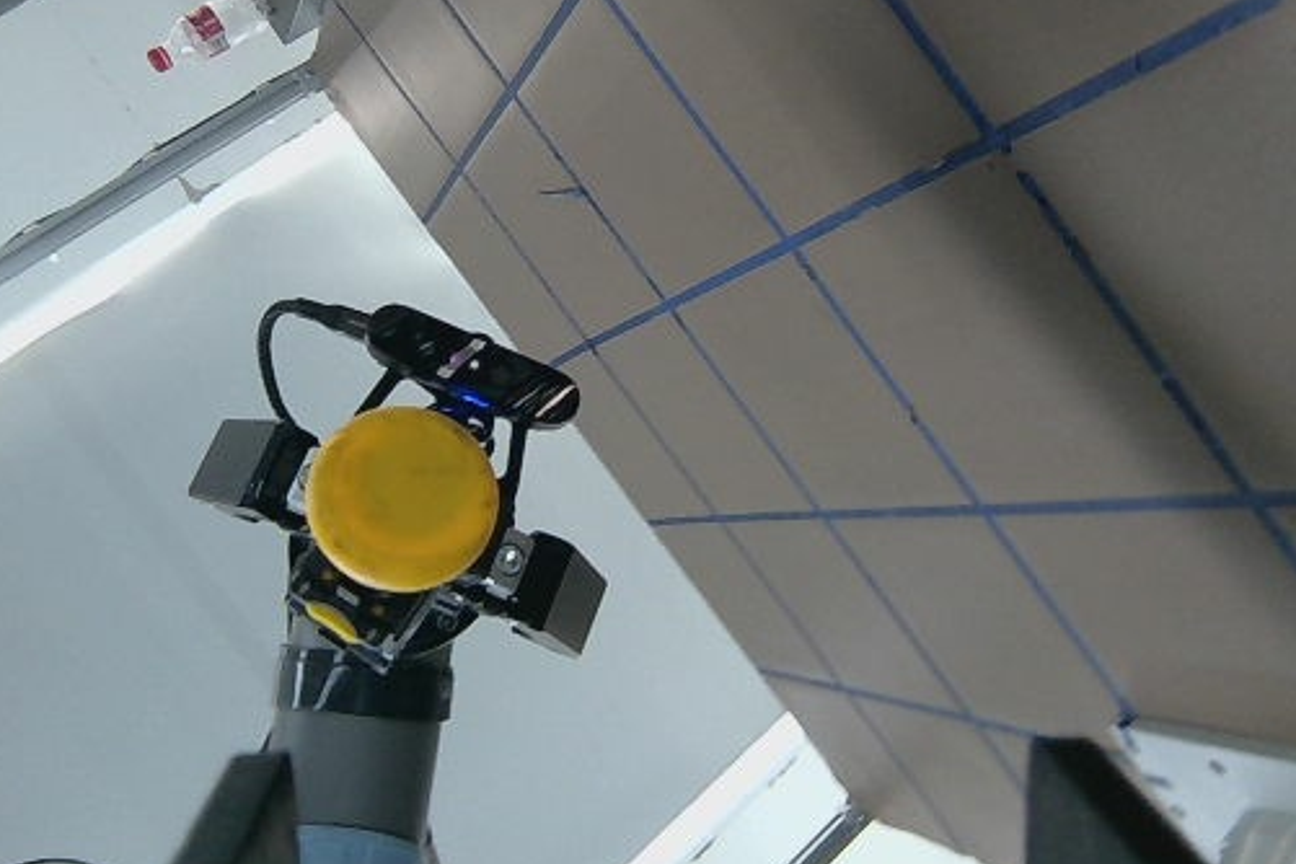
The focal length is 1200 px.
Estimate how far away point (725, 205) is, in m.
0.898
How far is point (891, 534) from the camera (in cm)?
101.1
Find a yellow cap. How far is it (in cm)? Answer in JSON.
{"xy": [402, 487], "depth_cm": 29.0}
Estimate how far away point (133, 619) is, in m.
2.363
